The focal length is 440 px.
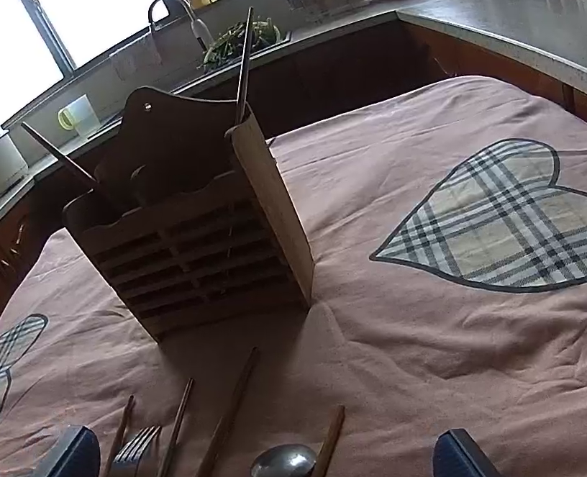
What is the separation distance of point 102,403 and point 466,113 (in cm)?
49.7

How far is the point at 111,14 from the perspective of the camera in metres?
1.905

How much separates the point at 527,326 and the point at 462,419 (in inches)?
2.80

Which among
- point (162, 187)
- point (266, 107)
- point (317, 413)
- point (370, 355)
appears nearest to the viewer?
point (317, 413)

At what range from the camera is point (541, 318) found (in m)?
0.225

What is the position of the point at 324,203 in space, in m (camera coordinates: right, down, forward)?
(0.031, -0.036, 0.443)

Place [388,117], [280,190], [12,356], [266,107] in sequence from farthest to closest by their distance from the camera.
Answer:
[266,107] > [388,117] > [12,356] > [280,190]

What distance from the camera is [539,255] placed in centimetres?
26.5

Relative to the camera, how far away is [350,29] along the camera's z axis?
4.179 feet

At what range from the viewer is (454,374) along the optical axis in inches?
8.80

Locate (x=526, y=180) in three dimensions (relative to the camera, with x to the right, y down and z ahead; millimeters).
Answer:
(194, -55, 334)

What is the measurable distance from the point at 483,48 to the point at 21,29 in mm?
2292

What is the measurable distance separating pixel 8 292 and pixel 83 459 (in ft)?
4.790

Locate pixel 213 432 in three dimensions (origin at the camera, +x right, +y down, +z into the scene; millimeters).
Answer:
(-49, 120, 253)

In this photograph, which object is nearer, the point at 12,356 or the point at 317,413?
the point at 317,413

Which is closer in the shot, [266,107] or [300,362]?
[300,362]

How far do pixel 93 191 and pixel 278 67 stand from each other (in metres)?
1.141

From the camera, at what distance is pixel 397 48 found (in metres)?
1.290

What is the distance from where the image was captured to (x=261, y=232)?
29.3 cm

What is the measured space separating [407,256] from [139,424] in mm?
233

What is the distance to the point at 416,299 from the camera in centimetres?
28.6

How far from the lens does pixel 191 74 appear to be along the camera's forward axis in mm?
1745

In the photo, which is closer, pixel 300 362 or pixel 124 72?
pixel 300 362
